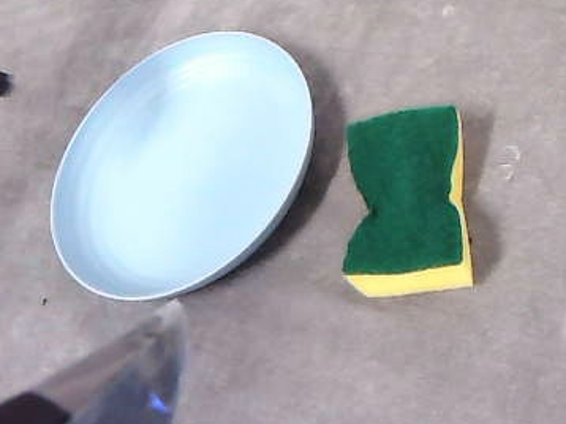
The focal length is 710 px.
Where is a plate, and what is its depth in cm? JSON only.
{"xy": [182, 168], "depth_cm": 49.5}
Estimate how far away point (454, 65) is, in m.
0.451
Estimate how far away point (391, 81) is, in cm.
46.4
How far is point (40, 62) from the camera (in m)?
0.620
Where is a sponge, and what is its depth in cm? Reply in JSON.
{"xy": [407, 247], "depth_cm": 36.8}
